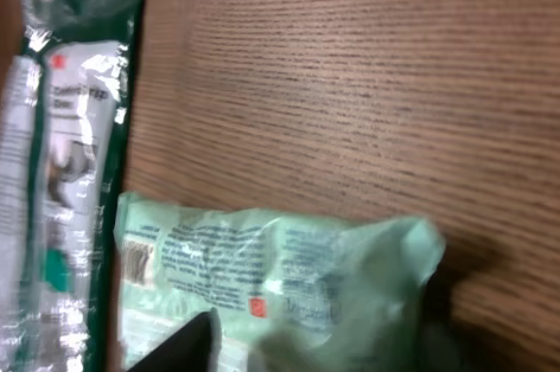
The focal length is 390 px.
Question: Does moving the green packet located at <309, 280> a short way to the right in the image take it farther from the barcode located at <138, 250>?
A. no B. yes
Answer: B

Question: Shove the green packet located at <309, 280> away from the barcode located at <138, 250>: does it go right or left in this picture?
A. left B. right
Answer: B

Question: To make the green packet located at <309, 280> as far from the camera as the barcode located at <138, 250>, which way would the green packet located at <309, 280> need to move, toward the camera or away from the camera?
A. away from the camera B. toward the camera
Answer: A

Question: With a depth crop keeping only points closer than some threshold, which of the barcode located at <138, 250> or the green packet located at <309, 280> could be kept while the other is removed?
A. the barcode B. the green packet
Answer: B

